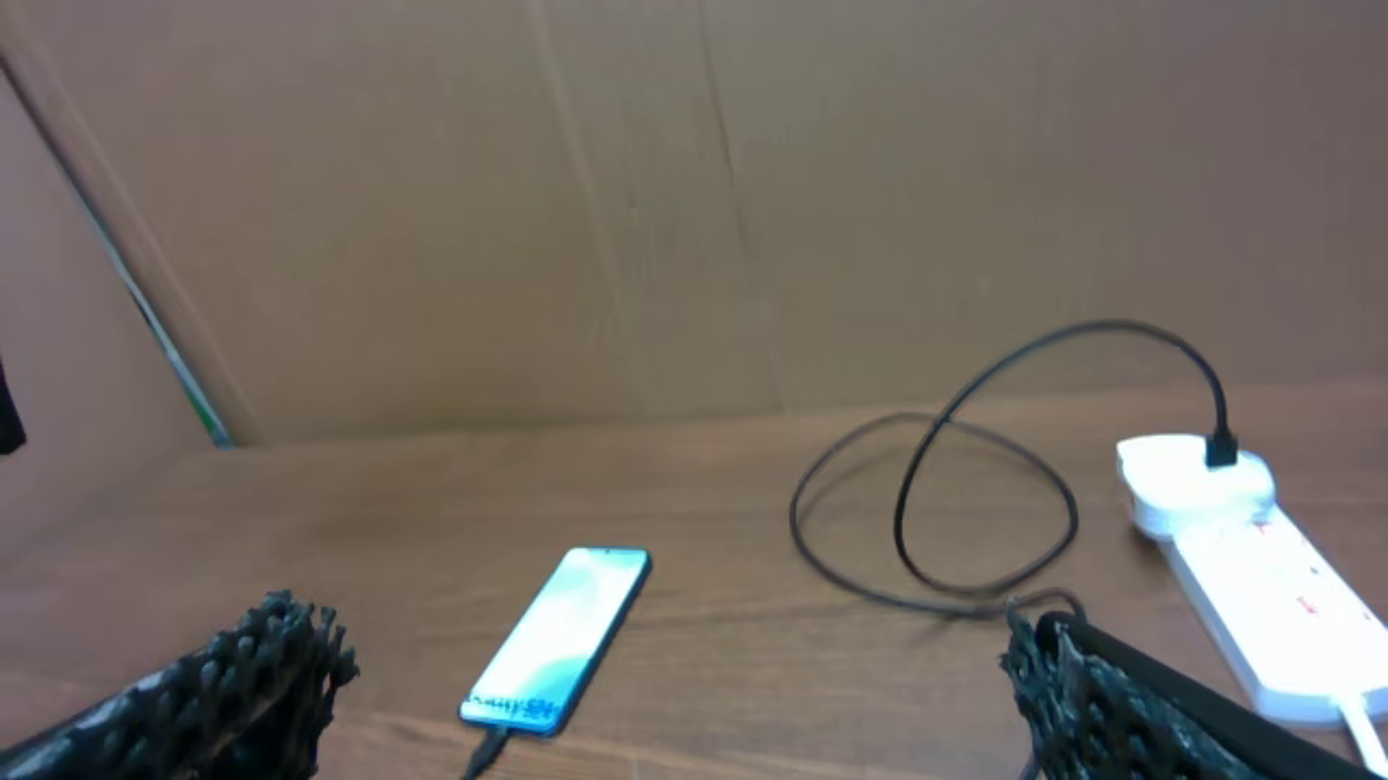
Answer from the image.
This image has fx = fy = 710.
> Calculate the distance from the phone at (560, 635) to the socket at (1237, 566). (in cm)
Roughly 39.8 centimetres.
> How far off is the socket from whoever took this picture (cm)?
Close to 37.0 centimetres.
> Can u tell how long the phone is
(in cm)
It comes to about 15.3 centimetres.
